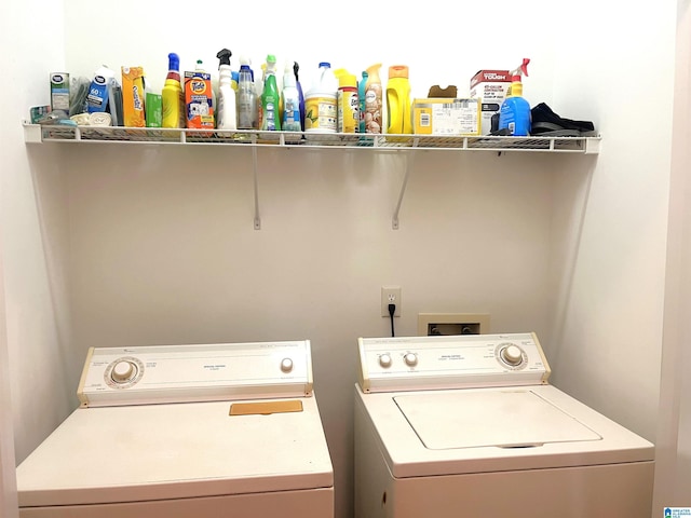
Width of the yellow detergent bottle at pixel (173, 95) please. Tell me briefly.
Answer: Looks like 0.08 meters.
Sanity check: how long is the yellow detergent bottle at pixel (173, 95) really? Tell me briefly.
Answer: Maybe 0.24 meters.
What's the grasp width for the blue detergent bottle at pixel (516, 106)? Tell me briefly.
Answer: Roughly 0.10 meters.
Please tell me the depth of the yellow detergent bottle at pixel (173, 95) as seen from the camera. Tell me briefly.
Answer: Close to 2.12 meters.
